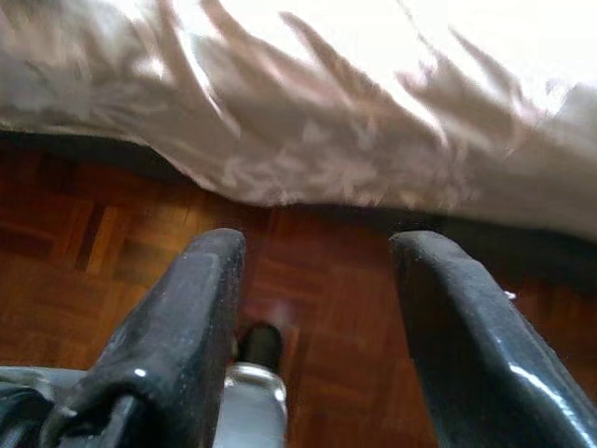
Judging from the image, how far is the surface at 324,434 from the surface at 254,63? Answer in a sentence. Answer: It's about 65.2 cm.
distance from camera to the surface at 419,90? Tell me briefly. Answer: Estimated at 30.9 cm.
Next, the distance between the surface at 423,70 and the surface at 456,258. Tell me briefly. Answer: 27.1 cm or so.
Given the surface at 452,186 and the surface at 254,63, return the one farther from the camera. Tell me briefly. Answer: The surface at 452,186, by depth.
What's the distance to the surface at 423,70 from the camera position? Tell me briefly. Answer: Somewhere near 30.3 cm.
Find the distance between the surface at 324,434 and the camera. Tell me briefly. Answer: 68.5 cm from the camera.
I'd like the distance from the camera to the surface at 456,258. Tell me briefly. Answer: Maybe 7.6 cm.
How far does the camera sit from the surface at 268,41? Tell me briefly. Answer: Close to 30.3 cm.
